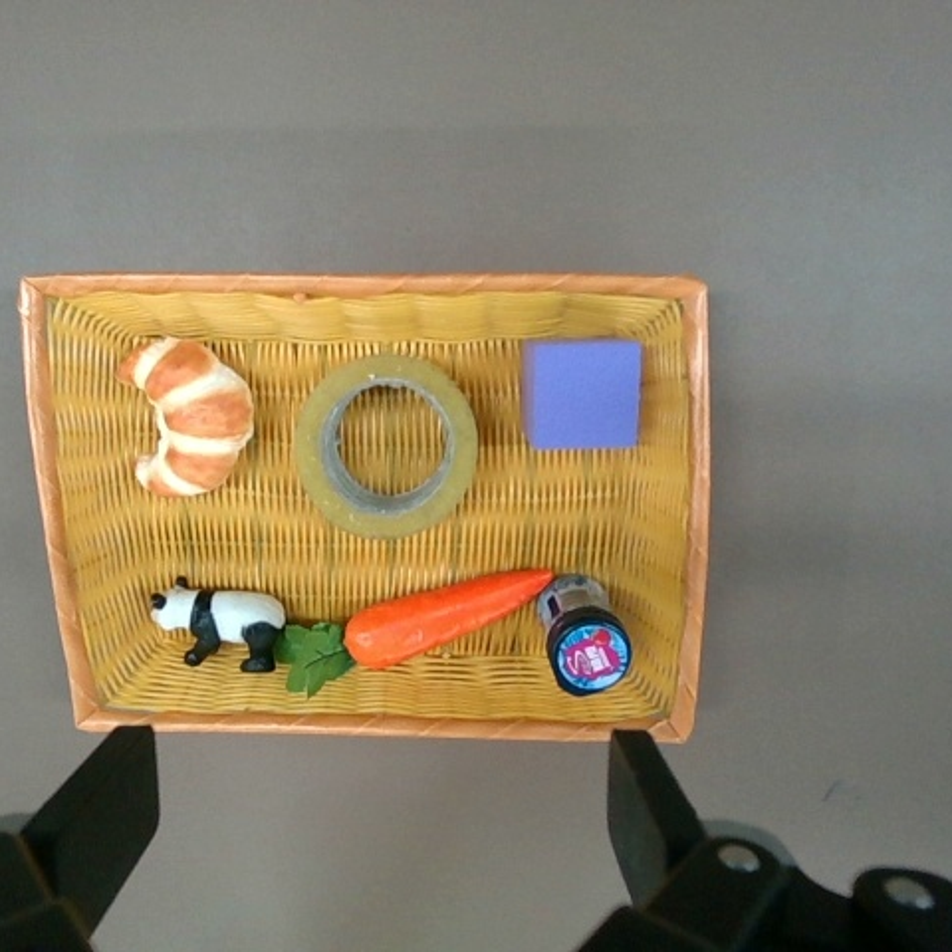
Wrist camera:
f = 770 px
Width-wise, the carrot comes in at 34 mm.
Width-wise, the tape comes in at 109 mm.
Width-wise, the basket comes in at 277 mm.
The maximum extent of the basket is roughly 395 mm.
